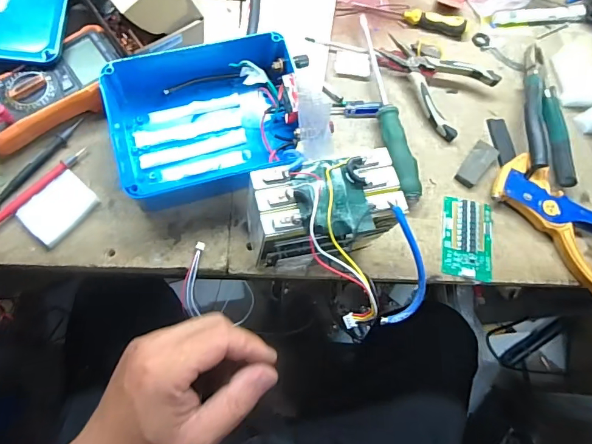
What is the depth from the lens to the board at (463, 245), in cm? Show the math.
Edge pixels: (466, 198), (465, 280)
Actual size across the line of sight ≈ 9.0 cm
Size in pixels = sqrt((466 - 465)^2 + (280 - 198)^2) = 82 px
Focal length ≈ 410 px
Depth = focal length * actual size / size in pixels = 410 * 9.0 / 82 = 45.0 cm
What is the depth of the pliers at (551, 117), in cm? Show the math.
Edge pixels: (532, 45), (557, 186)
Actual size across the line of sight ≈ 17.4 cm
Size in pixels = sqrt((557 - 532)^2 + (186 - 45)^2) = 143 px
Depth = focal length * actual size / size in pixels = 410 * 17.4 / 143 = 49.9 cm
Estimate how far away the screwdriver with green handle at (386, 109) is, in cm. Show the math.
Edge pixels: (360, 16), (422, 193)
Actual size across the line of sight ≈ 22.9 cm
Size in pixels = sqrt((422 - 360)^2 + (193 - 16)^2) = 188 px
Depth = focal length * actual size / size in pixels = 410 * 22.9 / 188 = 49.9 cm
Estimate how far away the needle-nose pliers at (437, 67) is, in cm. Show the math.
Edge pixels: (377, 52), (500, 78)
Actual size across the line of sight ≈ 15.8 cm
Size in pixels = sqrt((500 - 377)^2 + (78 - 52)^2) = 126 px
Depth = focal length * actual size / size in pixels = 410 * 15.8 / 126 = 51.4 cm
